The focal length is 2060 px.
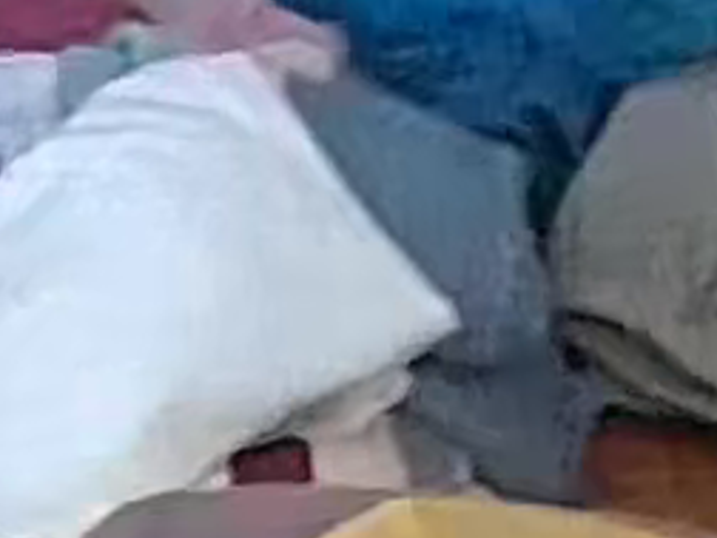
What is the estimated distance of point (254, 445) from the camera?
845 mm

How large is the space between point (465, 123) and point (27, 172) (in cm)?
23.8

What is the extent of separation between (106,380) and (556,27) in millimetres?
350

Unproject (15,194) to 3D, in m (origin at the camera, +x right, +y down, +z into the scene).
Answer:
(-0.151, -0.033, 0.924)

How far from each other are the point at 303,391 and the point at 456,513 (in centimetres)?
22.7

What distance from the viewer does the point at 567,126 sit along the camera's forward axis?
1.088m

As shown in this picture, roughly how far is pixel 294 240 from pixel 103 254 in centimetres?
8.2

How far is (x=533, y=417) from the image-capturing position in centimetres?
96.8

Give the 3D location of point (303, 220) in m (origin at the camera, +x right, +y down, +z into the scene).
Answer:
(-0.024, -0.021, 0.891)

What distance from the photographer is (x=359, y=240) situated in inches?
34.69

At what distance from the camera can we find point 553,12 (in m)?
1.081

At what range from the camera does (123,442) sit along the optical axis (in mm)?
840

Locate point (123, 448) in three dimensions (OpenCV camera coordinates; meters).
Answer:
(-0.093, 0.071, 0.838)

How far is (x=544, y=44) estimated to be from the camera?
3.551 ft

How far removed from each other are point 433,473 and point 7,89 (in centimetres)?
31.5

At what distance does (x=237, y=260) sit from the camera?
2.897 ft

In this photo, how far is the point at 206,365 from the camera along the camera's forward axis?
2.817 ft

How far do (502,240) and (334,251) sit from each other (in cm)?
12.9
